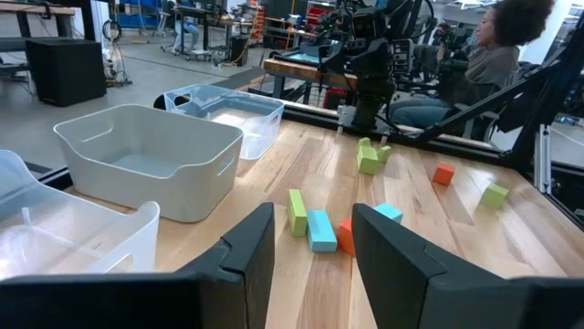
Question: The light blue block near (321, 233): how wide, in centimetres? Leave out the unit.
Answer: 3.0

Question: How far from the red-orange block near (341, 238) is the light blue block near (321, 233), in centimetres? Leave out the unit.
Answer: 2.4

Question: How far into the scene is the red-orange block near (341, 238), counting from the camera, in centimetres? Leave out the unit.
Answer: 34.4

